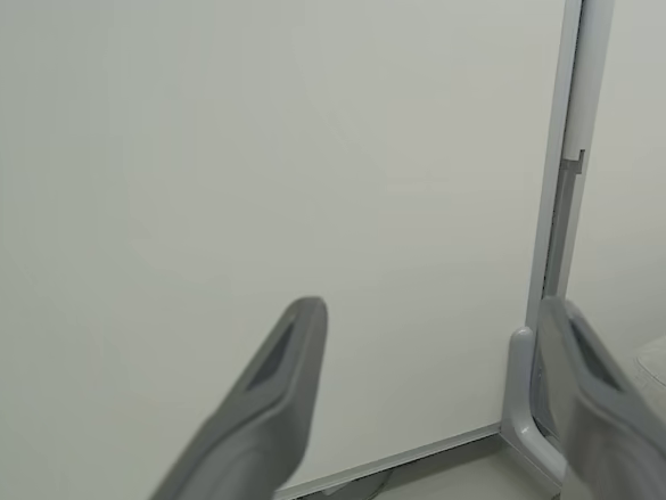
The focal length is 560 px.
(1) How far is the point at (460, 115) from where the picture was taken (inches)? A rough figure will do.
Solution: Its depth is about 26 inches.
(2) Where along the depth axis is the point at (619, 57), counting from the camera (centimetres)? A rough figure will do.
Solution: Depth: 69 centimetres.
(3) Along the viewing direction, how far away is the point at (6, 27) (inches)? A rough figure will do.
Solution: Roughly 20 inches from the viewpoint.
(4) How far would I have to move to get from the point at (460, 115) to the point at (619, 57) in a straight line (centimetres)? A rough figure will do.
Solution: Estimated: 25 centimetres.
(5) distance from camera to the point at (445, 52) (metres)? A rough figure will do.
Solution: It's roughly 0.62 metres from the lens.
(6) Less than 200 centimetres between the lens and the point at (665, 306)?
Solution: yes
